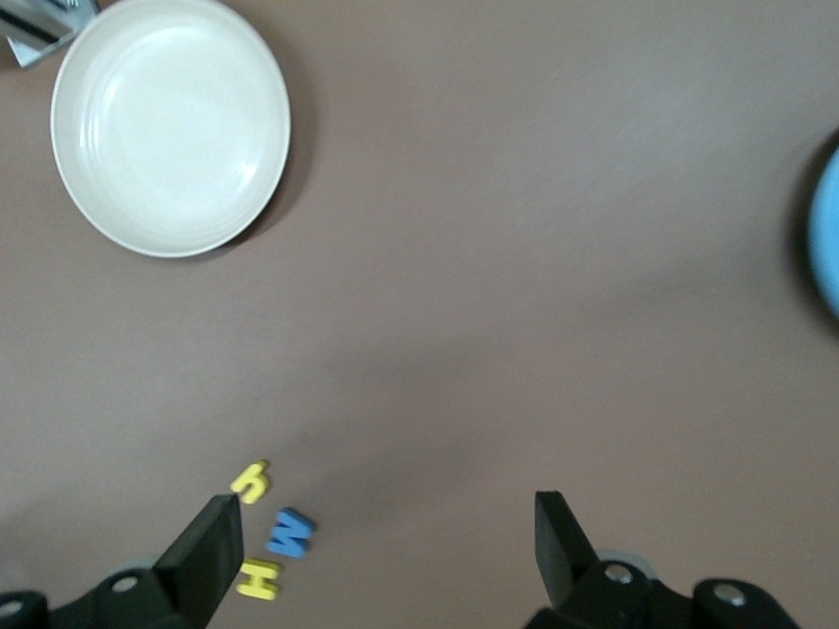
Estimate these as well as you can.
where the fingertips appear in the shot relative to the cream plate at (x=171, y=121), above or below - below
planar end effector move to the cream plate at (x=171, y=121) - 19.0cm left and 18.9cm up
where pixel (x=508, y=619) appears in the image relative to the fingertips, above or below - below
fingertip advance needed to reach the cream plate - 26.9cm
